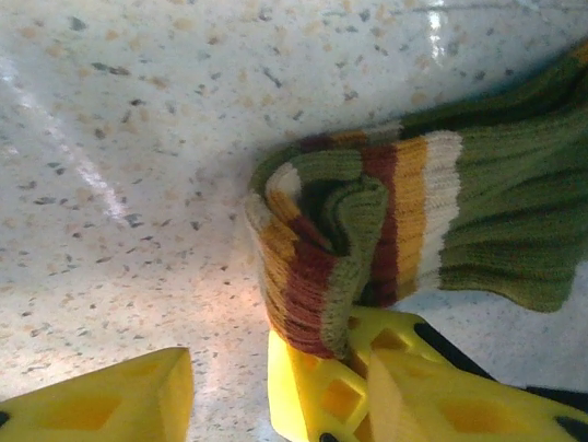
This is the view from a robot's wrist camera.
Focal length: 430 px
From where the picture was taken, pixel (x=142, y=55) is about 8.4 centimetres away.
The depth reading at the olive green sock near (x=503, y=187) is 13.7 centimetres.
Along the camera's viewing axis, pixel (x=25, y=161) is 9.2 centimetres out.
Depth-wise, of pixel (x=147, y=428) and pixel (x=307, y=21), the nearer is pixel (x=147, y=428).
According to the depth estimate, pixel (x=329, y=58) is 9.7 centimetres from the camera.
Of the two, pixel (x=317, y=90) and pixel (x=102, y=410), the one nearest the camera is pixel (x=102, y=410).
